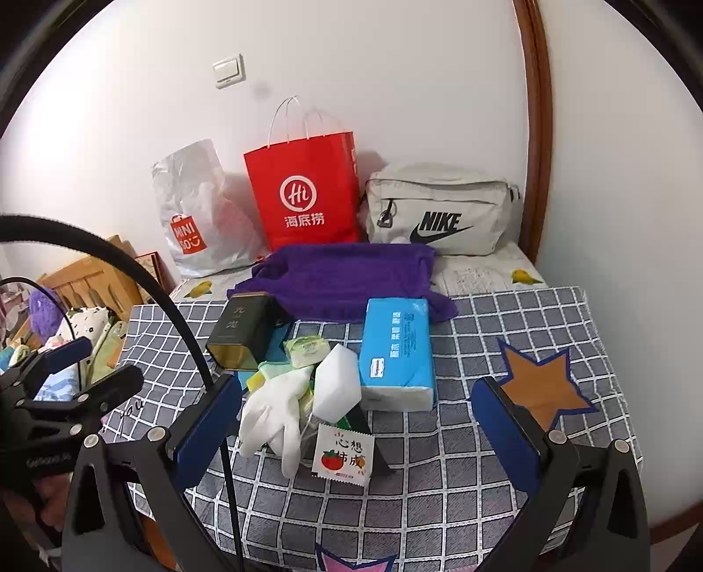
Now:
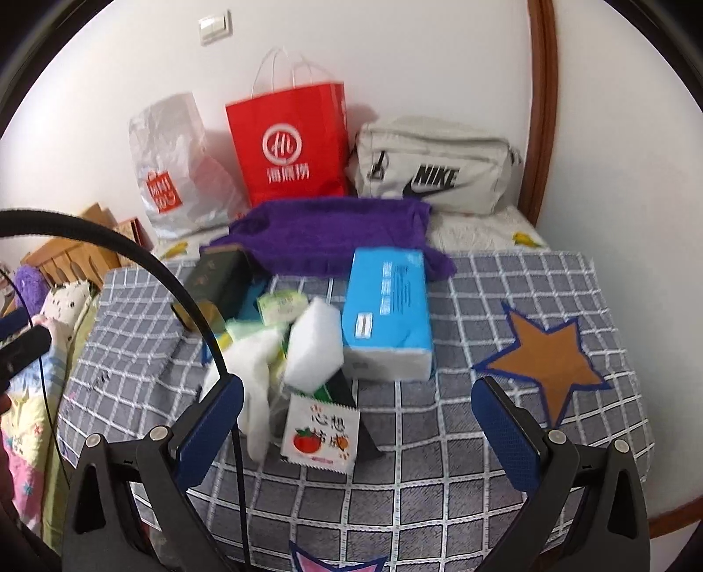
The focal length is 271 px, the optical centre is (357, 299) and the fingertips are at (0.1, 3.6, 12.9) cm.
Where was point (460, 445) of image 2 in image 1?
[457, 462]
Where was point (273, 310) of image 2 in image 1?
[300, 353]
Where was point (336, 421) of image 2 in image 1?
[355, 445]
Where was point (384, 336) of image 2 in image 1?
[394, 376]
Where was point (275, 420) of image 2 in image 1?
[305, 445]
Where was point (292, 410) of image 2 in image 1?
[320, 436]
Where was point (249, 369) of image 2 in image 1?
[282, 403]
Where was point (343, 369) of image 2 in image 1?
[360, 403]
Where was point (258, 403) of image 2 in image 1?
[290, 431]
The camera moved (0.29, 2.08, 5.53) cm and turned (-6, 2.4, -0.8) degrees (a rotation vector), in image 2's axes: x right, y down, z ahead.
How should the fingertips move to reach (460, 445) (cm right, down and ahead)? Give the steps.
Same point in image 1: (457, 462)
Lens distortion: too large to triangulate
Depth ≈ 19.8 cm
Right of the camera ≈ 9.0 cm
Down from the camera ≈ 12.6 cm
Offset = (right, down, depth) − fingertips = (9.0, 12.6, 19.8) − (0.1, 3.6, 12.9) = (8.9, 9.0, 6.9) cm
Between the fingers? no
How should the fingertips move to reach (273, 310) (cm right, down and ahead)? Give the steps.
Same point in image 1: (300, 353)
Lens distortion: too large to triangulate
Depth ≈ 28.1 cm
Right of the camera ≈ -9.0 cm
Down from the camera ≈ 1.2 cm
Offset = (right, down, depth) − fingertips = (-9.0, 1.2, 28.1) − (0.1, 3.6, 12.9) = (-9.1, -2.4, 15.2) cm
Between the fingers? no
